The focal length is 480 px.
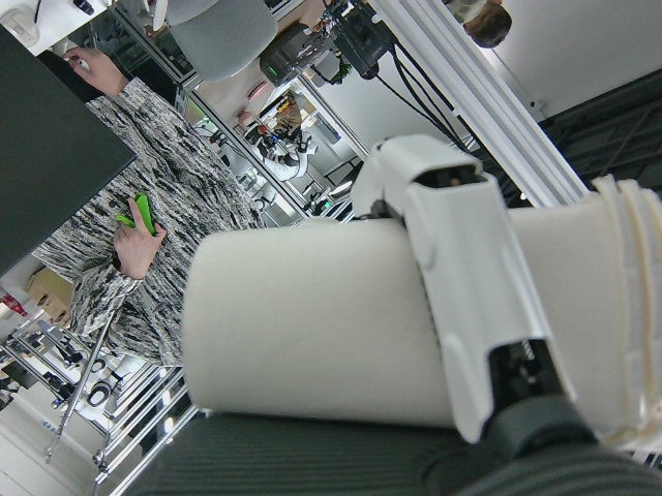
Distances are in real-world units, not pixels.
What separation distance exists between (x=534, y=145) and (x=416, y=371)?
57.5 centimetres

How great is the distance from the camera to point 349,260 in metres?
0.105

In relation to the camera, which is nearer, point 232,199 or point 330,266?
point 330,266

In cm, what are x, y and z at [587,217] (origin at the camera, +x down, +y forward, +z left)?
(-0.7, 10.4, -5.5)

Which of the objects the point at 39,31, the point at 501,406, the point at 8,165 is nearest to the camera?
the point at 501,406

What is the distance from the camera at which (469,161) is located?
0.336 ft

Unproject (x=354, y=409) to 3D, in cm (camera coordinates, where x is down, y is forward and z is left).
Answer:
(3.3, 10.0, -0.5)

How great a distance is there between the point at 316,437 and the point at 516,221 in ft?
0.214

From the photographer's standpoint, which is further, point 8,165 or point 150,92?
point 150,92

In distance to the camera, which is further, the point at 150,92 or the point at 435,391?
the point at 150,92

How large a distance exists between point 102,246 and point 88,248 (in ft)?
0.110

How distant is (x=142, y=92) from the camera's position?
1.191m

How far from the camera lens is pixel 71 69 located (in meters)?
1.132

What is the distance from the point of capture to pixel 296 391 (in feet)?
0.333

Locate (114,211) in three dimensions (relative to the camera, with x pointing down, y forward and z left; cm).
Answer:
(-9.7, 114.7, 52.1)

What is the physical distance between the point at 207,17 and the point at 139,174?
94.2 centimetres

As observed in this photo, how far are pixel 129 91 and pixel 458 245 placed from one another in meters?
1.261

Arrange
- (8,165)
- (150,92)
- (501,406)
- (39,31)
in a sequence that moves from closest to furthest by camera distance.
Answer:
(501,406)
(8,165)
(39,31)
(150,92)

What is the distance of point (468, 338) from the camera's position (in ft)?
0.294

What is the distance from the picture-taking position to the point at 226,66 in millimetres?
1849

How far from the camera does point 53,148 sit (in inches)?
21.65

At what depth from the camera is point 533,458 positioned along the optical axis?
80 millimetres

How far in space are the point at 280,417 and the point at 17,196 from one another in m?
0.557
